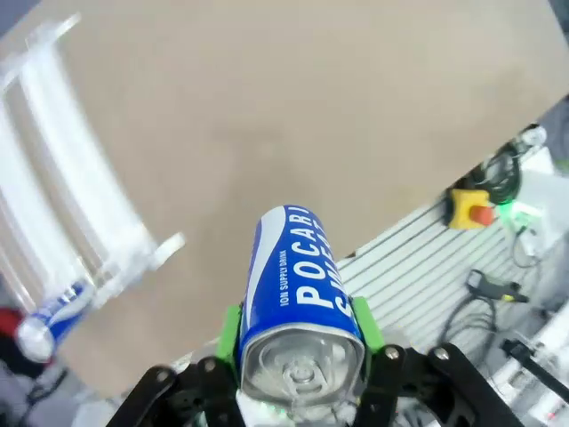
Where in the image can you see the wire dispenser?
(79, 213)

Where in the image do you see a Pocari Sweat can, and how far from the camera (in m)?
(299, 276), 0.129 m

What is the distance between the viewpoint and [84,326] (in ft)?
1.350

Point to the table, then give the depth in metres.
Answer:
(337, 107), 0.406 metres

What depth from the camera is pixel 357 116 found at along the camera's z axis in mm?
413

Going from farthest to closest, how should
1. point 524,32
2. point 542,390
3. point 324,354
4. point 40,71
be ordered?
1. point 542,390
2. point 524,32
3. point 40,71
4. point 324,354

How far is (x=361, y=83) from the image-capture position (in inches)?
15.91

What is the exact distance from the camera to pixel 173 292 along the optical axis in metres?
0.423

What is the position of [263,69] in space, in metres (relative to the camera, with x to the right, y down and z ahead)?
(-0.035, -0.207, 0.381)

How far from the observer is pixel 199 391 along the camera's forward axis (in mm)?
97

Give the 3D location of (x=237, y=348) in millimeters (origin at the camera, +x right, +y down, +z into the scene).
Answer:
(-20, 45, 117)

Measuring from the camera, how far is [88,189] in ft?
1.206

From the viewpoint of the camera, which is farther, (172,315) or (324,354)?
(172,315)

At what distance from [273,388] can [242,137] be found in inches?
13.39

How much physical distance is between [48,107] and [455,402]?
1.693 feet

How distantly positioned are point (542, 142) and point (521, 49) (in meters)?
0.272

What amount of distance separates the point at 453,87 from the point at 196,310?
1.695 feet

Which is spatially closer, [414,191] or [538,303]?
[414,191]

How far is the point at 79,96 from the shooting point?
13.47 inches

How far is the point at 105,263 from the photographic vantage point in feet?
1.292
